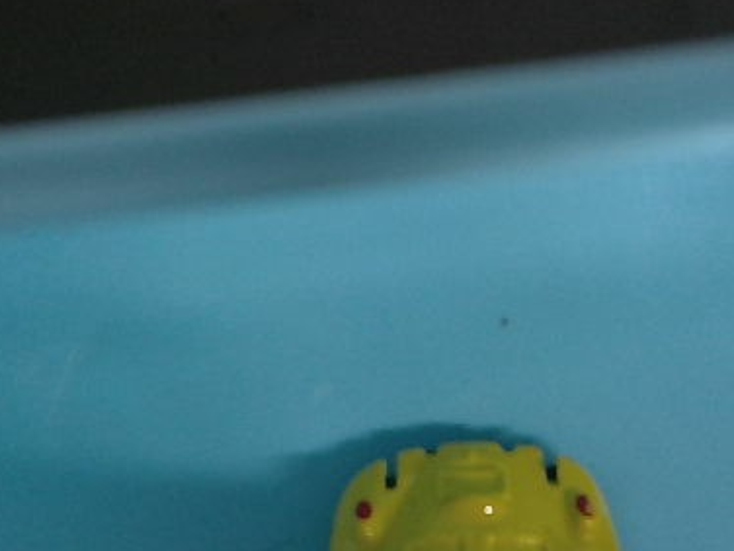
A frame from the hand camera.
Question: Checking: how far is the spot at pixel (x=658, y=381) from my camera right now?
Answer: 145 millimeters

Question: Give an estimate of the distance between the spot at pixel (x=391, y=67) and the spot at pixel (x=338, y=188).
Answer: 21 millimeters

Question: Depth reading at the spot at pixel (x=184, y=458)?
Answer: 155 millimeters

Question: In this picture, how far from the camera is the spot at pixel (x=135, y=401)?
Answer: 153 millimeters

